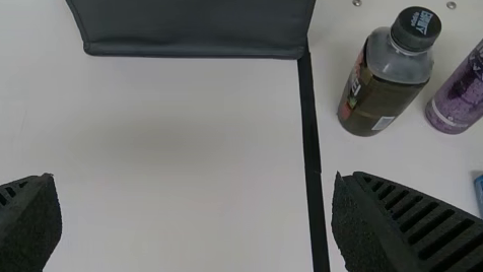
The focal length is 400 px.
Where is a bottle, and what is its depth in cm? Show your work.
Pixel: (392, 70)
Edges: (358, 57), (423, 86)
Size in the image = √((423 - 358)² + (86 - 57)²) = 71 px
Real size ≈ 6.9 cm
Distance from the camera = focal length × real size / size in the image = 400 × 6.9 / 71 = 38.9 cm
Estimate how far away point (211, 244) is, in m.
0.44
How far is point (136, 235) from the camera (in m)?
0.44
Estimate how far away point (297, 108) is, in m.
0.51
